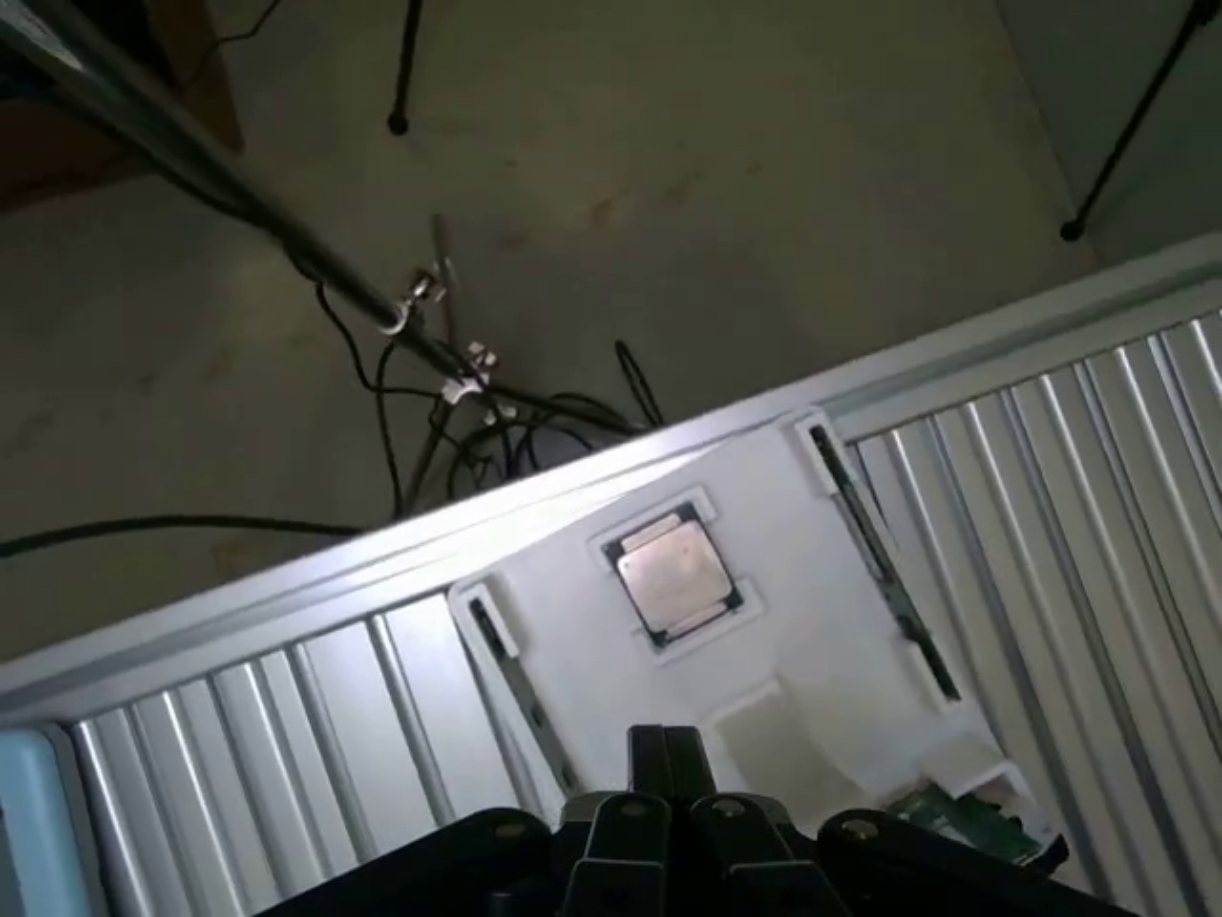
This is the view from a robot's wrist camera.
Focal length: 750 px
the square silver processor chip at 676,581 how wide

0.043 meters

